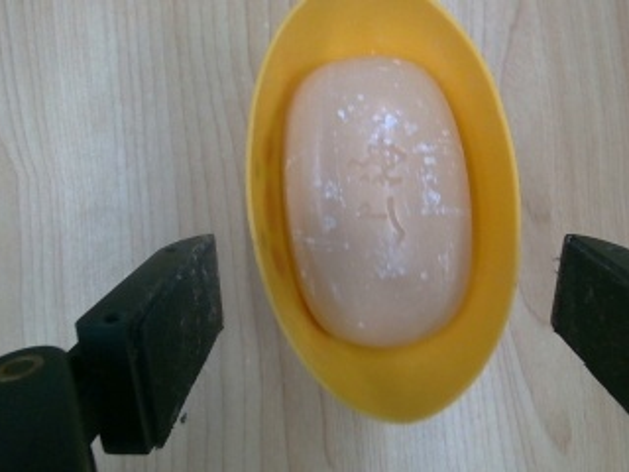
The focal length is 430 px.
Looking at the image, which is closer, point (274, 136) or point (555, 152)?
point (274, 136)

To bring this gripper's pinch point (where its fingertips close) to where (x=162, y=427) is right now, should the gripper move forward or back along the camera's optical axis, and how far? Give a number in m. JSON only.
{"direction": "back", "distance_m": 0.037}

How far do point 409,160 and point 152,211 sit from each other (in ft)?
0.36

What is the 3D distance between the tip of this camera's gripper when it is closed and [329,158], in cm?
3.5

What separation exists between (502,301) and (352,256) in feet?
0.15

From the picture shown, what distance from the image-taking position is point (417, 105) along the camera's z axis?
0.412 ft

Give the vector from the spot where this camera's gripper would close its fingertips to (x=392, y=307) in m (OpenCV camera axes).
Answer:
(0.004, 0.015, 0.013)

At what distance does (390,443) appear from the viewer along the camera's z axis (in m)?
0.17

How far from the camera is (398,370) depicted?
12.8cm

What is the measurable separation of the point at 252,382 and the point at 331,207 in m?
0.09

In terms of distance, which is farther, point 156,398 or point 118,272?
point 118,272

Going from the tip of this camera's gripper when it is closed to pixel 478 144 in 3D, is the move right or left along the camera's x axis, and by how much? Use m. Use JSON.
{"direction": "right", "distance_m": 0.032}

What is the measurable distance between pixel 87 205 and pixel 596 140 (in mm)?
213

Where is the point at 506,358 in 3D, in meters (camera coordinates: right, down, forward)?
(0.078, 0.050, 0.166)

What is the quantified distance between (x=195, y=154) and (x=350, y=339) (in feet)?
0.34

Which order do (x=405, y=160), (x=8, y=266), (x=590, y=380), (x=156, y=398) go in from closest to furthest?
(x=156, y=398) → (x=405, y=160) → (x=590, y=380) → (x=8, y=266)

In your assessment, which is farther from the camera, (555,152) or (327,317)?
(555,152)

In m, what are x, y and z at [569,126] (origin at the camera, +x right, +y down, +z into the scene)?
(0.107, -0.046, 0.170)

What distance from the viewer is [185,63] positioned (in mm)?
184

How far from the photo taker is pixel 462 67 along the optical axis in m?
0.13

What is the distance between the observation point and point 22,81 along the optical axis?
0.19 meters

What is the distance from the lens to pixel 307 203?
0.13 metres

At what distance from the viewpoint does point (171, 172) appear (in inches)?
7.13

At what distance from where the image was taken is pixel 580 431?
0.533ft

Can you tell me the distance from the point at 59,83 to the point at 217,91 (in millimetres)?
66

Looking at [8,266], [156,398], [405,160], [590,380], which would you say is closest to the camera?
[156,398]

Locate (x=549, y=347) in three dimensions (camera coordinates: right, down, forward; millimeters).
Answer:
(96, 45, 165)
